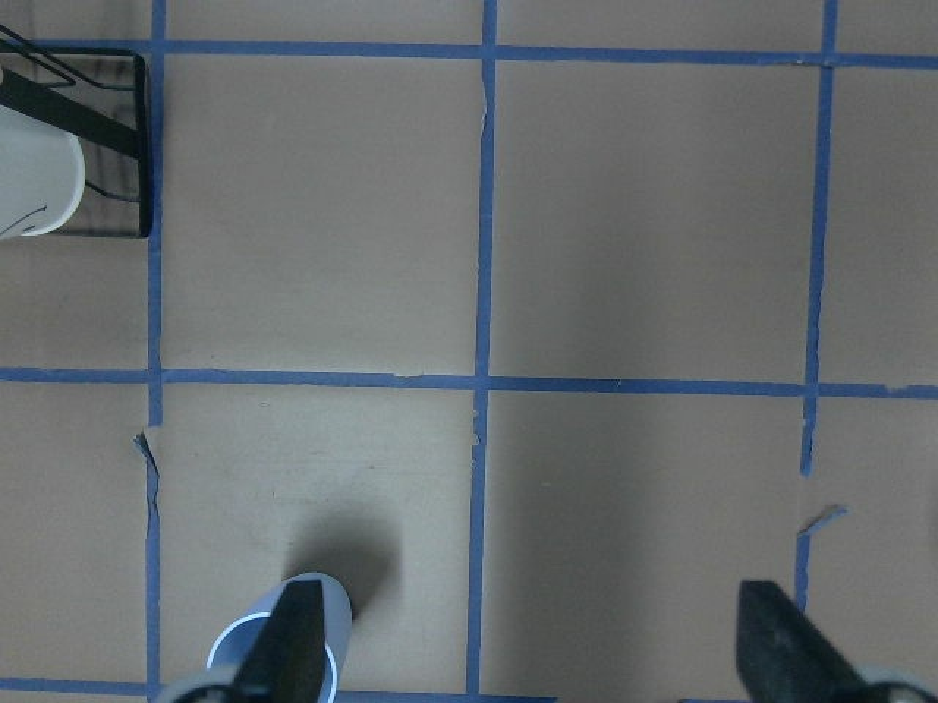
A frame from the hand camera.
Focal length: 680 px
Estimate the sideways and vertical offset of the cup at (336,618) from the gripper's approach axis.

Left by 106 mm; down by 151 mm

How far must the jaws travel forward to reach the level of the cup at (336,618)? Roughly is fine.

276 mm

